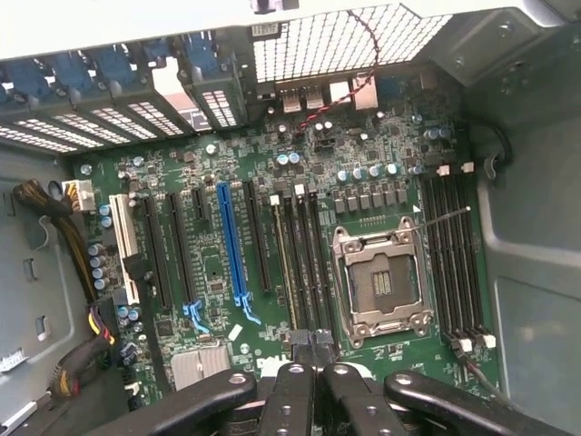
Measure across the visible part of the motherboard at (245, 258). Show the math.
True size ≈ 32.0 cm
Endpoints: (94, 276), (478, 231)
Apparent size = √((478 − 94)² + (276 − 231)²) = 387 px
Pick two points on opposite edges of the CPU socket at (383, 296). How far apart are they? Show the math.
True size ≈ 8.5 cm
Endpoints: (373, 234), (389, 333)
Apparent size = √((389 − 373)² + (333 − 234)²) = 100 px
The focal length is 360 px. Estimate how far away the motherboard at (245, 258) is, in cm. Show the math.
Distance from the camera = focal length × true size / apparent size = 360 × 32.0 / 387 = 29.8 cm
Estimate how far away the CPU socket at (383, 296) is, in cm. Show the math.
Distance from the camera = focal length × true size / apparent size = 360 × 8.5 / 100 = 30.6 cm
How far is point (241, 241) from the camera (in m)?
0.295
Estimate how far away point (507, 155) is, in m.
0.261
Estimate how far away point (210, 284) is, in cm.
29.5
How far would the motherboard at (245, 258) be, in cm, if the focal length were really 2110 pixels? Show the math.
Distance from the camera = focal length × true size / apparent size = 2110 × 32.0 / 387 = 174.5 cm
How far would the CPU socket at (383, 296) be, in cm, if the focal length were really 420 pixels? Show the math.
Distance from the camera = focal length × true size / apparent size = 420 × 8.5 / 100 = 35.7 cm
